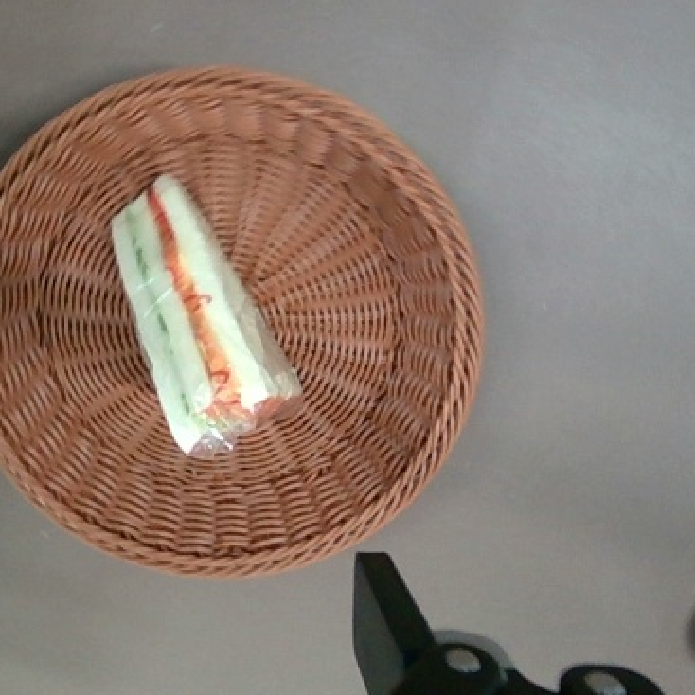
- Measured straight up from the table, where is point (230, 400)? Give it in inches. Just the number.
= 4.9
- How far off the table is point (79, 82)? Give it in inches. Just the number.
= 0.0
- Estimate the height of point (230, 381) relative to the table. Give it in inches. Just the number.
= 4.7
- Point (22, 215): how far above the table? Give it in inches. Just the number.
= 1.5
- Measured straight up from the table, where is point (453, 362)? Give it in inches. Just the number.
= 1.9
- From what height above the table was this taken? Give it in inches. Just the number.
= 17.4
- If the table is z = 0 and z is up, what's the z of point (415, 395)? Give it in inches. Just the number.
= 1.2
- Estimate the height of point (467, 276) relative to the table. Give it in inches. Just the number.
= 2.1
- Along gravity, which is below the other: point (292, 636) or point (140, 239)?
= point (292, 636)
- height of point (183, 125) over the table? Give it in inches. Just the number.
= 0.9
